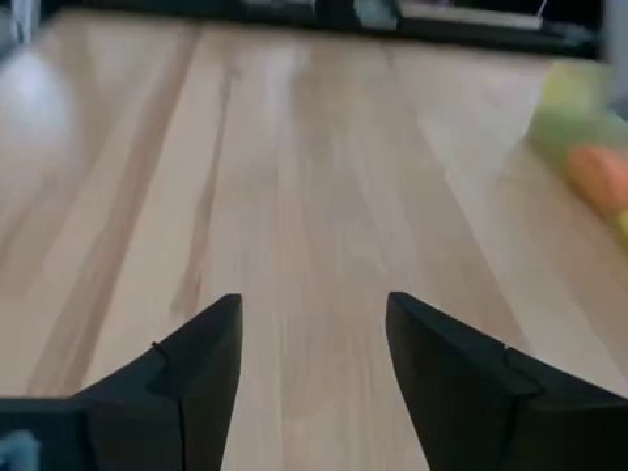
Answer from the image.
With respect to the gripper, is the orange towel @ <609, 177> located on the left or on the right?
Right
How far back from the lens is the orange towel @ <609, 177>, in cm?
31.0 cm
